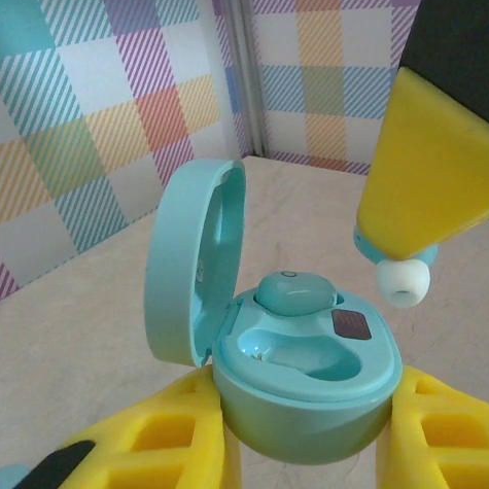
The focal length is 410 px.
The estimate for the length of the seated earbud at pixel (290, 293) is 2.1 centimetres.
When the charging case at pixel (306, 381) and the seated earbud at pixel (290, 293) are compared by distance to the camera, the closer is the charging case.
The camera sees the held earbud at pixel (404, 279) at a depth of 9.1 centimetres.
